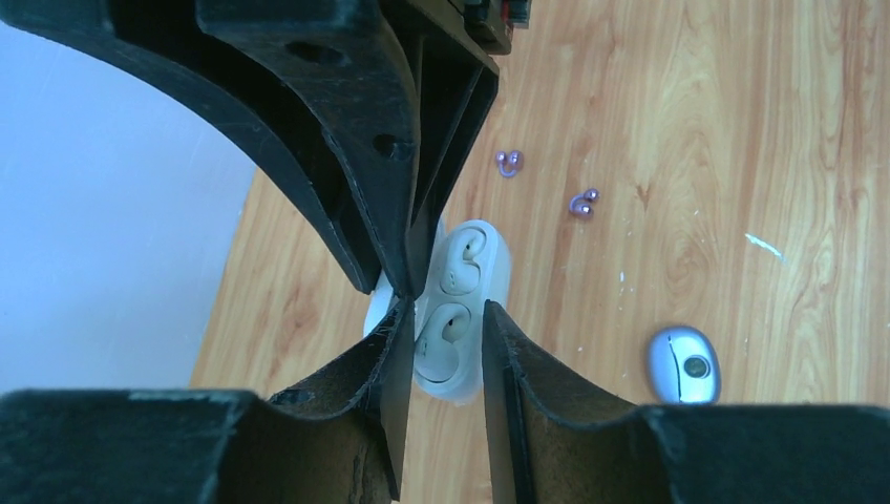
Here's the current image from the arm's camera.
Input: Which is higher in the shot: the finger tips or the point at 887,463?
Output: the finger tips
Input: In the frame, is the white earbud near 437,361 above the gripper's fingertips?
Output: no
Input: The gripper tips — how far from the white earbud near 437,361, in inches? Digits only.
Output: 0.7
